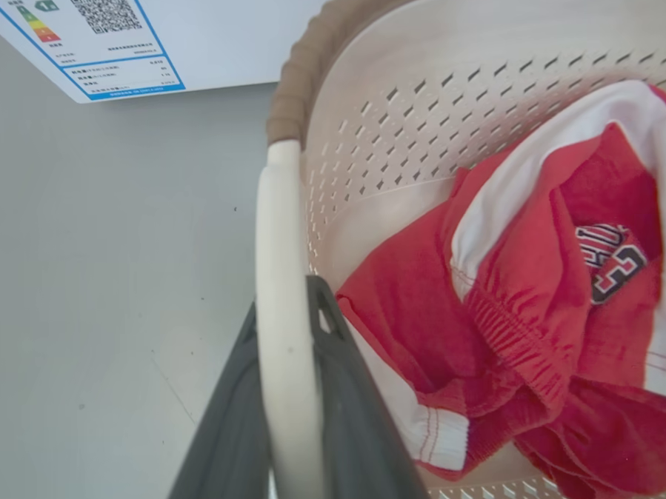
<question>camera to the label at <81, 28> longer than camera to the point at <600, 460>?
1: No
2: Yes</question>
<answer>2: Yes</answer>
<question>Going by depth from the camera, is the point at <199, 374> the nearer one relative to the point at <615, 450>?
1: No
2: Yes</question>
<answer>1: No</answer>
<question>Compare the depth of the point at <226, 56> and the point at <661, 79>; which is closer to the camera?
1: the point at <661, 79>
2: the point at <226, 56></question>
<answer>1: the point at <661, 79></answer>
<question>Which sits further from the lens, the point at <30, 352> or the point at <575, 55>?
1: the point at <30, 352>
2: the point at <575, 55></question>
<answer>1: the point at <30, 352></answer>
